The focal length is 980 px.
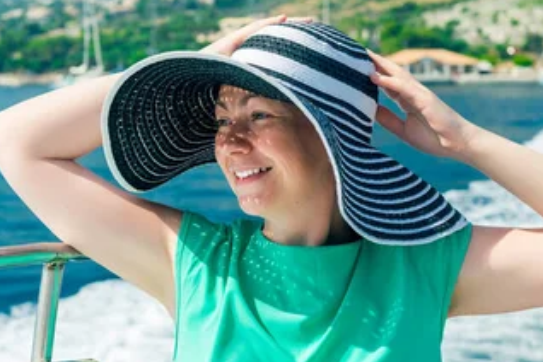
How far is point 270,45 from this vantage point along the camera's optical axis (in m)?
1.43

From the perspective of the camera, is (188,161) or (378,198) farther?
(188,161)

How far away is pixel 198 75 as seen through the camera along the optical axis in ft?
4.99

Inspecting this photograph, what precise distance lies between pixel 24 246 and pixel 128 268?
17 centimetres

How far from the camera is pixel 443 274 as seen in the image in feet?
4.76

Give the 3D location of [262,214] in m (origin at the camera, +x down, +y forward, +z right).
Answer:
(0.05, 1.47, -0.01)

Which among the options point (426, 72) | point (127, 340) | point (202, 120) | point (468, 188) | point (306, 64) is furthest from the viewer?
point (426, 72)

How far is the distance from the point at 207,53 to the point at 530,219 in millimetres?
9844

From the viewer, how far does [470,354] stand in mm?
5424

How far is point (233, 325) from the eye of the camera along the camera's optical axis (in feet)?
4.72

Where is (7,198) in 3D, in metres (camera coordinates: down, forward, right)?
(0.32, 17.21, -4.67)

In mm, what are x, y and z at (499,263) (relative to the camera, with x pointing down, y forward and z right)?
(120, 1448, 332)

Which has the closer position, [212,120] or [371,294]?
[371,294]

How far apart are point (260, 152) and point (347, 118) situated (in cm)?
14

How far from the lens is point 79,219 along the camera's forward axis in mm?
1571

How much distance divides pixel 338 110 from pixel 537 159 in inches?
12.0

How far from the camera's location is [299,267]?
1.47 m

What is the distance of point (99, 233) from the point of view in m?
1.57

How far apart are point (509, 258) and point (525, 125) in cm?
3798

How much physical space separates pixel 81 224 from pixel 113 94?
22 cm

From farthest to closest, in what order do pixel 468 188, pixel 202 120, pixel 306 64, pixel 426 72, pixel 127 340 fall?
pixel 426 72 → pixel 468 188 → pixel 127 340 → pixel 202 120 → pixel 306 64

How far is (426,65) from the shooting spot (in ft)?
247

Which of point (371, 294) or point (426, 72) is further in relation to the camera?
point (426, 72)
